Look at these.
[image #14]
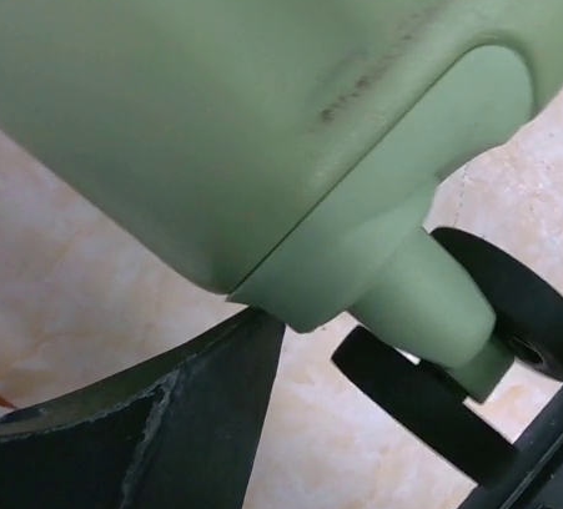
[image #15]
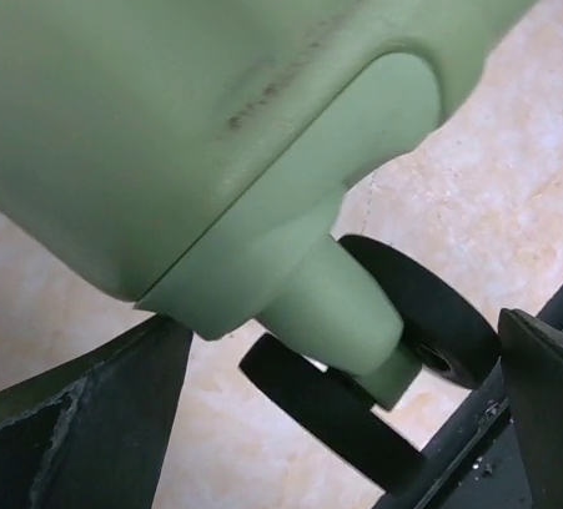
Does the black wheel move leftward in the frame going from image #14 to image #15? yes
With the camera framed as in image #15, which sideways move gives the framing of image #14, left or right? left
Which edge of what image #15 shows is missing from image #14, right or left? right
